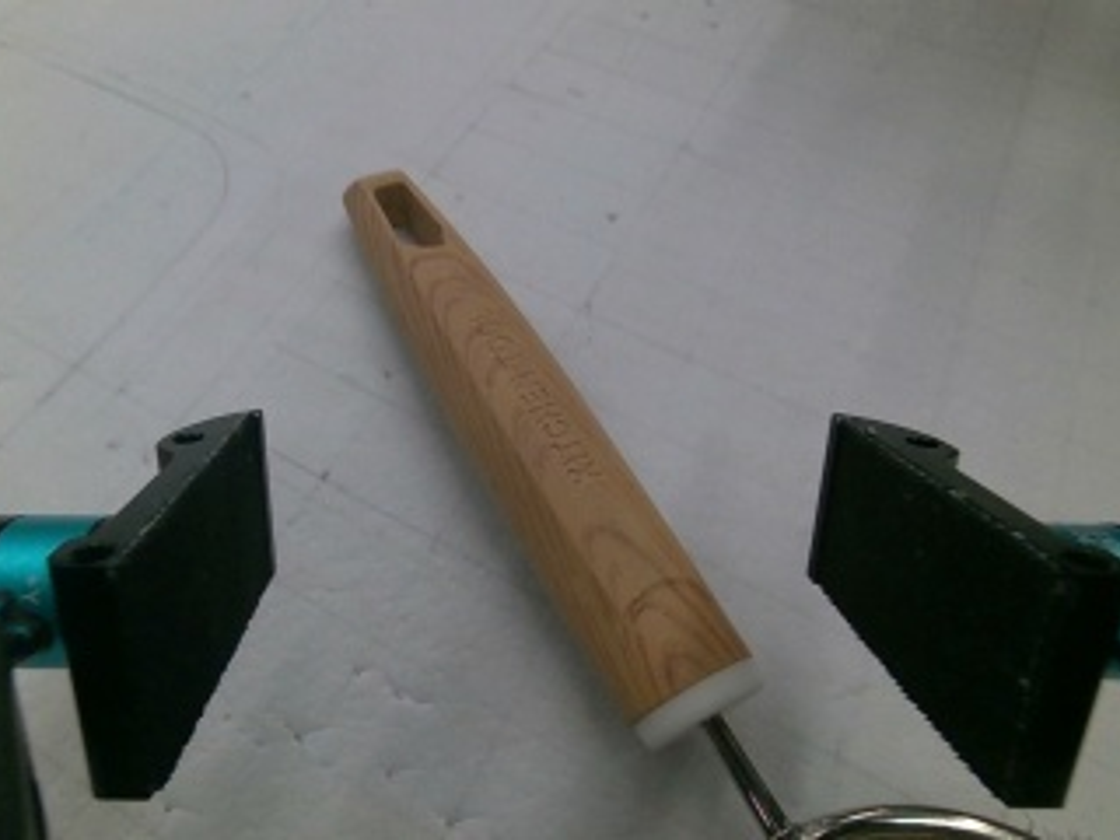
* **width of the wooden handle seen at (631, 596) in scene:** 2 cm
